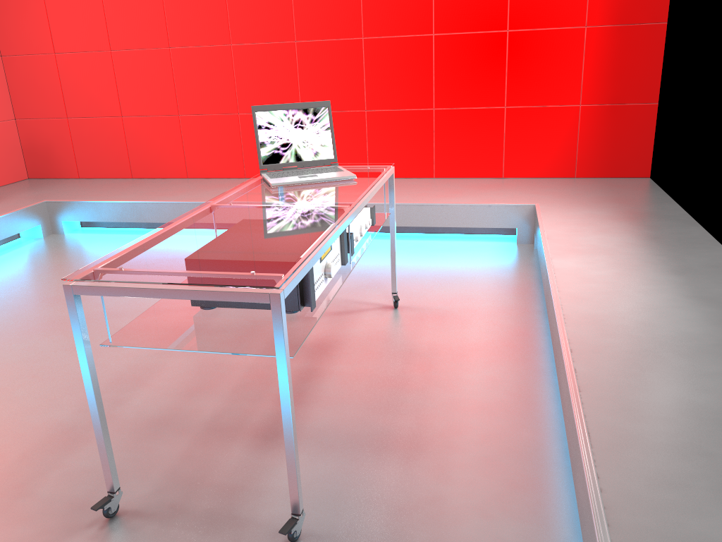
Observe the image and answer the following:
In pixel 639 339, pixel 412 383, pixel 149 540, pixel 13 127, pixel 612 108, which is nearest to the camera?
pixel 149 540

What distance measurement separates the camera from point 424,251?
12.5 feet

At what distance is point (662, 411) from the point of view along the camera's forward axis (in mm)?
1635

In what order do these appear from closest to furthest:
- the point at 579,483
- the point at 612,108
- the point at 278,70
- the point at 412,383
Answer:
the point at 579,483 → the point at 412,383 → the point at 612,108 → the point at 278,70

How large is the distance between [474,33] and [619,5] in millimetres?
926

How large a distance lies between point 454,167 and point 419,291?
169 cm

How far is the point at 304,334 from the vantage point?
1631 millimetres

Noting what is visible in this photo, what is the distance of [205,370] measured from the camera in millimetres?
2484

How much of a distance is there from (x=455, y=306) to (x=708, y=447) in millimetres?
1565

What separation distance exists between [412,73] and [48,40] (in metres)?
2.91

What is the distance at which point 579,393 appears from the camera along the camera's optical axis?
5.67 feet

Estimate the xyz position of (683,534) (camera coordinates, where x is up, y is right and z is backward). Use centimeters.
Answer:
(-52, 63, -123)

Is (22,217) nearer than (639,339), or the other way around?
(639,339)

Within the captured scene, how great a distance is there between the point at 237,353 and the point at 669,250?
7.11 feet

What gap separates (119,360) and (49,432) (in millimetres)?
513

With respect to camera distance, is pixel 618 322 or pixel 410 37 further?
pixel 410 37

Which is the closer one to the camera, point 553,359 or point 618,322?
point 618,322

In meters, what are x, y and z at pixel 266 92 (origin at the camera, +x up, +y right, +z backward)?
(1.34, -0.71, -4.70)

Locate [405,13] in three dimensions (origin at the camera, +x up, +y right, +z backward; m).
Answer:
(1.77, 0.30, -4.31)

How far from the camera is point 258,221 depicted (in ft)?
6.32

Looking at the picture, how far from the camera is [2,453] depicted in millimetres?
2014

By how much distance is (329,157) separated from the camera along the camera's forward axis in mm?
2682

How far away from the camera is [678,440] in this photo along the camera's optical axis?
1.52 meters
